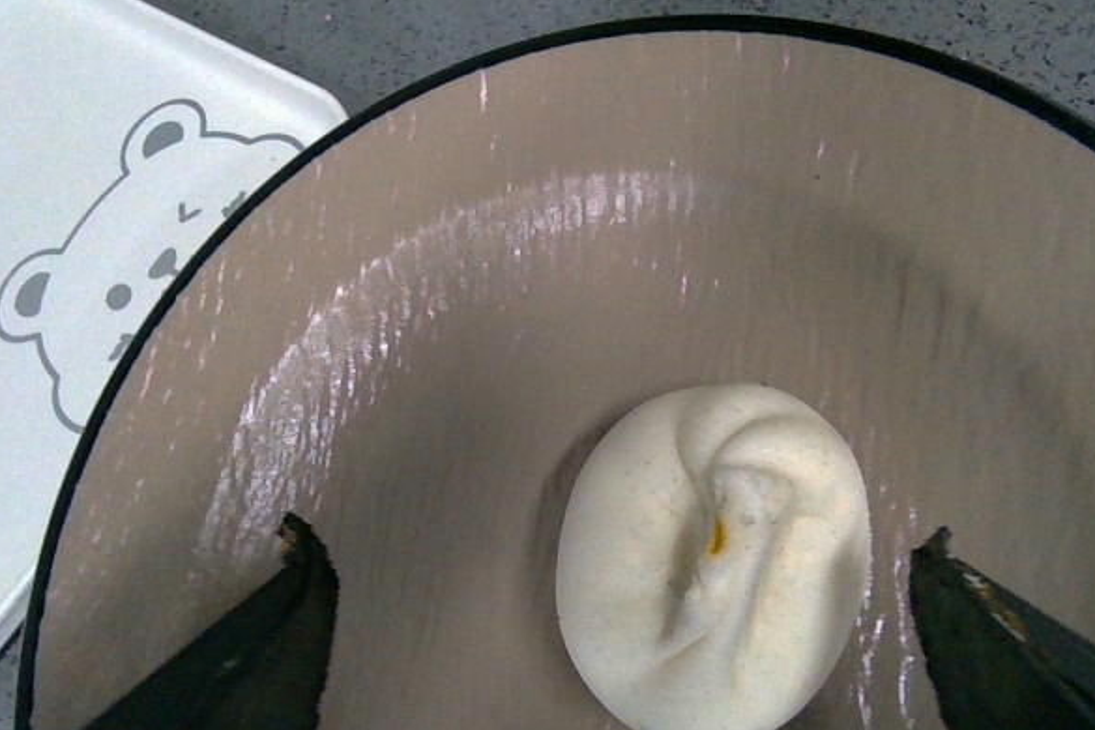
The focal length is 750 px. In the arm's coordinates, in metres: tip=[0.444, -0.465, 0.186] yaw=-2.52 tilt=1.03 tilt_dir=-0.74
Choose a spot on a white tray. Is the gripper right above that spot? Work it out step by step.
White tray: pixel (111, 124)
Spot straight below the gripper: (636, 596)
Gap right in the image ≈ -0.193 m
Gap up in the image ≈ 0.190 m
Image right, in the arm's axes = (cos(yaw), sin(yaw)) = (cos(-2.52), sin(-2.52)) = (-0.813, -0.582)
Image up, in the arm's axes = (-sin(yaw), cos(yaw)) = (0.582, -0.813)
Move = gap right × image right + gap up × image up = -0.193 × (-0.813, -0.582) + 0.190 × (0.582, -0.813) = (0.267, -0.042) m
Goal = tip + move = (0.444, -0.465) + (0.267, -0.042) = (0.711, -0.507) m
Length of the move = √(0.267² + (-0.042)²) = 0.270 m
Lined up (within 0.02 m)? 0.270 ≥ 0.02, so no
